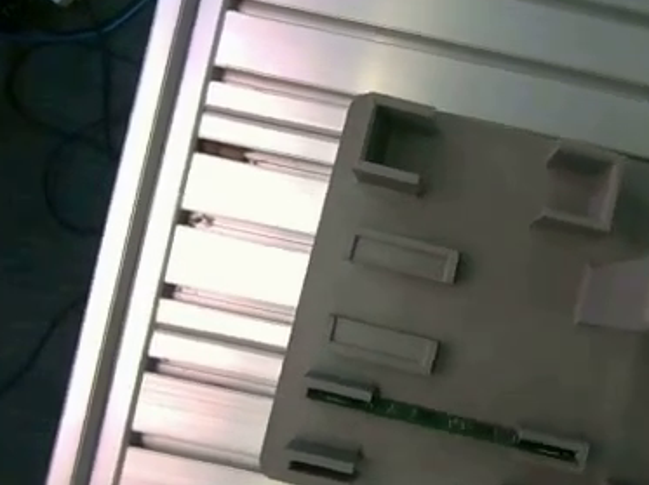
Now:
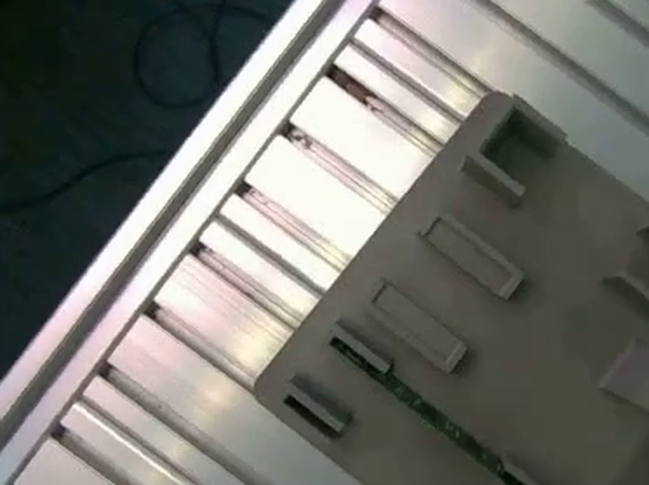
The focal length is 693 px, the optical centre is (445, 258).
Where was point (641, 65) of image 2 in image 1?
[482, 10]
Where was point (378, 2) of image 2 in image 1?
[214, 61]
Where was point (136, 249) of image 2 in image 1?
[95, 389]
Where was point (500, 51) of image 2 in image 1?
[349, 56]
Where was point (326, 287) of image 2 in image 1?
[286, 346]
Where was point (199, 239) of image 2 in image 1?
[148, 354]
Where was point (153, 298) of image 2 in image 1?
[132, 427]
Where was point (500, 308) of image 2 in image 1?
[450, 294]
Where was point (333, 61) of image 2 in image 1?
[197, 135]
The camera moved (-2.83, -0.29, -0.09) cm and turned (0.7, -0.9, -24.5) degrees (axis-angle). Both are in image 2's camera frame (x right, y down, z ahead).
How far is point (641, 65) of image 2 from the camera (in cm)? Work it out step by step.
Match in image 1: (482, 10)
Lens distortion: small
Without the rotation = (482, 10) rotated by (-0.7, 0.9, 24.5) degrees = (590, 59)
Disparity in x = 590 - 641 = -51 px
Pixels from centre = 590 - 445 = 145 px
Depth = (focal length * move right - pixels from centre * move ahead) / disparity = (693 * (-2.83) - 145 * (-0.09)) / (-51) = (-1961.19 - (-13.05)) / (-51) = -1948.14 / (-51) = 38.2 cm
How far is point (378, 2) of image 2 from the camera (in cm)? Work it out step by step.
Match in image 1: (214, 61)
Lens distortion: small
Without the rotation = (214, 61) rotated by (-0.7, 0.9, 24.5) degrees = (326, -4)
Disparity in x = 326 - 378 = -52 px
Pixels from centre = 326 - 445 = -119 px
Depth = (focal length * move right - pixels from centre * move ahead) / disparity = (693 * (-2.83) - (-119) * (-0.09)) / (-52) = (-1961.19 - 10.71) / (-52) = -1971.9 / (-52) = 37.9 cm
